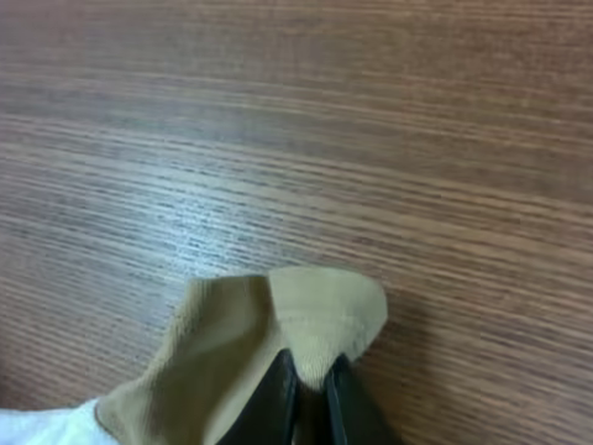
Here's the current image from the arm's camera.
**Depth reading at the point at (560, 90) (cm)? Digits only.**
11.0

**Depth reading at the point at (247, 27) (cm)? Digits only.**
15.2

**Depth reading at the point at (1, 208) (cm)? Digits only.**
16.4

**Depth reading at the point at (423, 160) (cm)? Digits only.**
11.7

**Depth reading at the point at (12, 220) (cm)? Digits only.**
16.1

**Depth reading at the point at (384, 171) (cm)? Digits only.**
12.0

